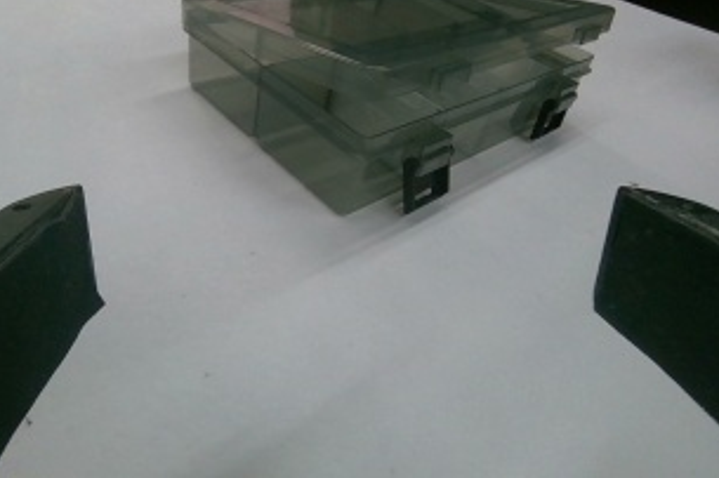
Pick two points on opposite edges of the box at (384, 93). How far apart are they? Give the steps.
Real size ≈ 20.5 cm
Endpoints: (222, 111), (587, 72)
Apparent size = √((587 − 222)² + (111 − 72)²) = 367 px
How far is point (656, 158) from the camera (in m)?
0.306
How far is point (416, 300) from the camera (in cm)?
19.1
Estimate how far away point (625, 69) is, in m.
0.408
